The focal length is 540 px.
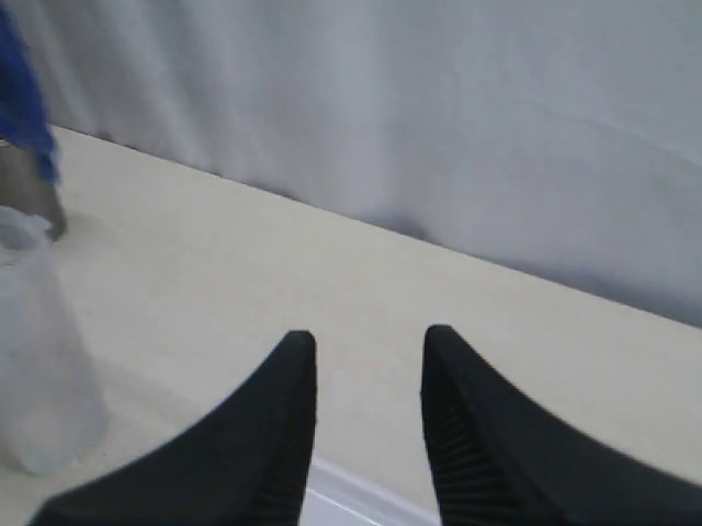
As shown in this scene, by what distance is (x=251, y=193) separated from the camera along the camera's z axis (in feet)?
2.36

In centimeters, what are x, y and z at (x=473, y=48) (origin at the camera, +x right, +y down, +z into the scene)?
(11.4, -17.9, 50.3)

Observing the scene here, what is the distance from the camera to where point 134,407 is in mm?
439

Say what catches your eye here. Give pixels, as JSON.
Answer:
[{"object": "clear container", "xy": [40, 351]}]

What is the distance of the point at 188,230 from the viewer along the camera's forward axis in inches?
25.27

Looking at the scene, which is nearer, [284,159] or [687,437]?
[687,437]

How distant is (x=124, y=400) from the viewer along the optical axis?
0.44m

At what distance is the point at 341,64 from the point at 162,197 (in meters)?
0.30

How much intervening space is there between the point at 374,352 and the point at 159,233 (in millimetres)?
303

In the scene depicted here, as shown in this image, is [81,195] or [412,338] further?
[81,195]

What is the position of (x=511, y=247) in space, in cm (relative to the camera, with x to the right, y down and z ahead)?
(18.0, 0.6, 60.4)

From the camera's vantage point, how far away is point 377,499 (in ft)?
1.21

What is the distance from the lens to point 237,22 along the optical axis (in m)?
0.60

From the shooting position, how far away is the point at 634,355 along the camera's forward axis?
50.3 centimetres

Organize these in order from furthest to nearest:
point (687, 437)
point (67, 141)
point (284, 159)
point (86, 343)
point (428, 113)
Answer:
point (67, 141), point (284, 159), point (428, 113), point (86, 343), point (687, 437)

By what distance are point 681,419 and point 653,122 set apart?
9.83 inches

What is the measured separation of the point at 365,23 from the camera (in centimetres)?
53.5

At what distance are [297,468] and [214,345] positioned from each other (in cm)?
42.2
